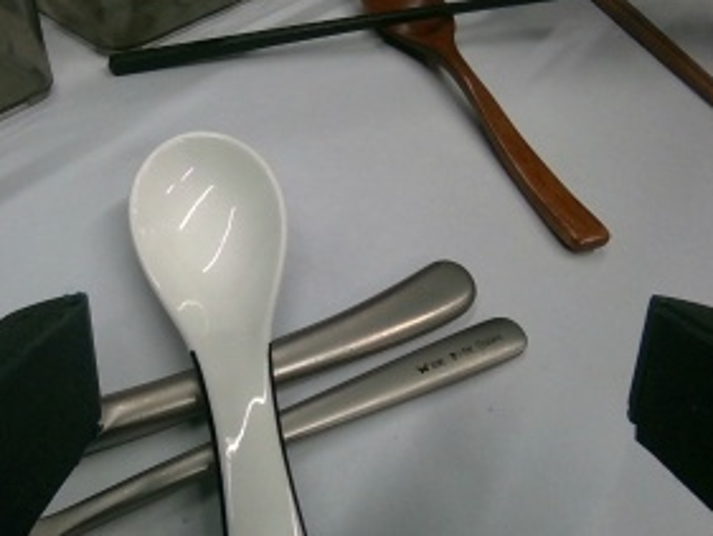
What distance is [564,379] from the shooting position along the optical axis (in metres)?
0.159

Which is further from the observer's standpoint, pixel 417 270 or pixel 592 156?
pixel 592 156

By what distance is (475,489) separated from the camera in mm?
133

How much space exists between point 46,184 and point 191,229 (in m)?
0.056

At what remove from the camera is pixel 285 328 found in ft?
0.492

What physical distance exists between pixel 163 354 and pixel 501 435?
0.292ft

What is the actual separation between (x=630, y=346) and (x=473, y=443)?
66 millimetres

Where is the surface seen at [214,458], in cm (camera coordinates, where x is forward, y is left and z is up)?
(12.0, 3.2, -4.3)

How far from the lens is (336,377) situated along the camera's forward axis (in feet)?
0.473

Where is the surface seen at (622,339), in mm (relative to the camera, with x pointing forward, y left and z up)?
(174, -81, -22)

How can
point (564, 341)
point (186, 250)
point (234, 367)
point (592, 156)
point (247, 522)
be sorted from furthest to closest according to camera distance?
point (592, 156)
point (564, 341)
point (186, 250)
point (234, 367)
point (247, 522)

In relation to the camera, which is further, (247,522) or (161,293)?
(161,293)

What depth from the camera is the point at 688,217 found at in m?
0.222

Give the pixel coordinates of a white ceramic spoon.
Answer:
[214, 250]

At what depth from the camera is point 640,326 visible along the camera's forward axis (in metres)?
0.179

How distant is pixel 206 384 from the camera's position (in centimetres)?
12.0

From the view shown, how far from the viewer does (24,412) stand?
6.1 centimetres

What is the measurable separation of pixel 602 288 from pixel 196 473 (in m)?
0.140
